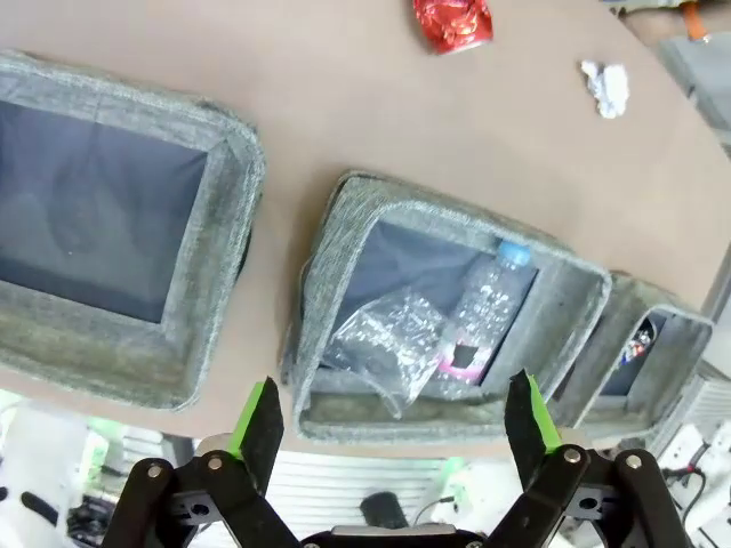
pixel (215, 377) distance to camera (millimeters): 376
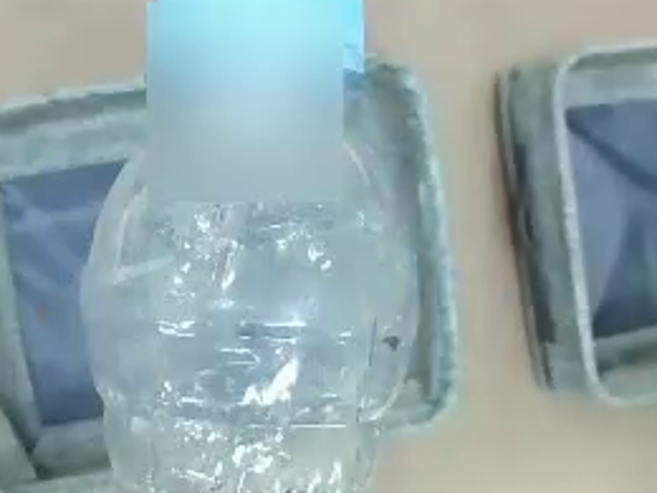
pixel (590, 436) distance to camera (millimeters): 633
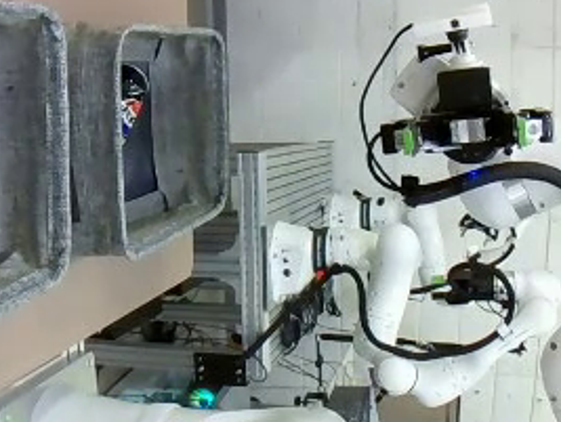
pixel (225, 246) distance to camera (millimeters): 2091
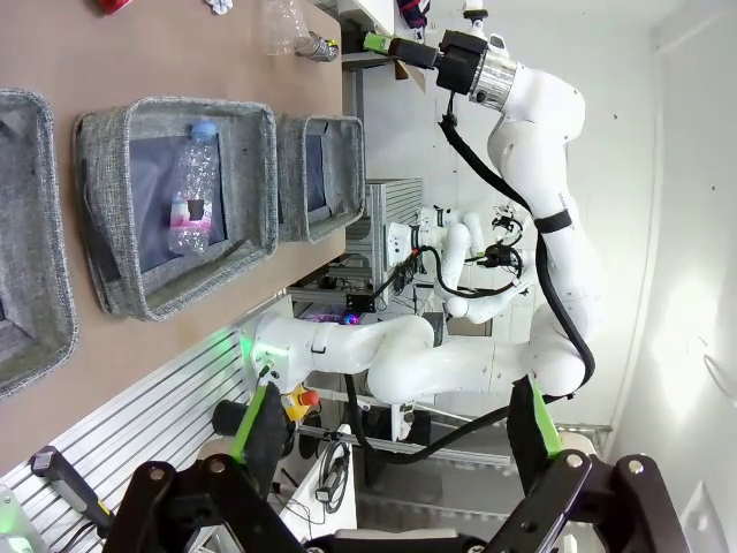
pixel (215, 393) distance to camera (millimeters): 818
